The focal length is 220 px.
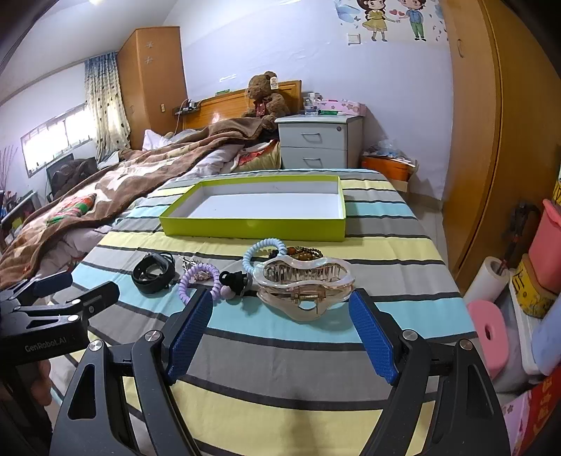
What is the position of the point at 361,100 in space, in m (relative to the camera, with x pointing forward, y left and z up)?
(1.147, -0.542, 0.891)

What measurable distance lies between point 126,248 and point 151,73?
232.5cm

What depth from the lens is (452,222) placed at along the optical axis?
836mm

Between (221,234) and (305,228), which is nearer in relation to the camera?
(305,228)

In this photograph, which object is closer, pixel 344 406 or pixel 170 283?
pixel 344 406

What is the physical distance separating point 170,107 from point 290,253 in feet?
7.97

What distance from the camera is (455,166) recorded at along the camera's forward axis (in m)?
0.83

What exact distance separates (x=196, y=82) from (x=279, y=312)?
8.150ft

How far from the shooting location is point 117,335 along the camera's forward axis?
164mm

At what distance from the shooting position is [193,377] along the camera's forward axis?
13.7 centimetres

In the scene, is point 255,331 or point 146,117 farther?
point 146,117

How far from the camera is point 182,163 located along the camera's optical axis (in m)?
0.97

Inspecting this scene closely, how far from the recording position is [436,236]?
993 mm

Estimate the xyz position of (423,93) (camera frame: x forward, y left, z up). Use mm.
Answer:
(895, -897, 884)

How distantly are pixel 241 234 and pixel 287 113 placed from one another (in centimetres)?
125.4

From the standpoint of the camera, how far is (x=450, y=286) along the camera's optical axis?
0.18 m

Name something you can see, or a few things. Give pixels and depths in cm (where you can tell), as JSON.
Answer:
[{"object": "pink ball", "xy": [227, 292], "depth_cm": 20.1}, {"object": "blue coil hair tie", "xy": [261, 250]}, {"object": "purple coil hair tie", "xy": [196, 280]}, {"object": "black watch band", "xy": [155, 274]}, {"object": "lime-green open box", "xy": [252, 226], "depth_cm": 27.1}, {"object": "bead bracelet", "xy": [305, 250]}]

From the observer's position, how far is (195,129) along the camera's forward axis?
1.96 m
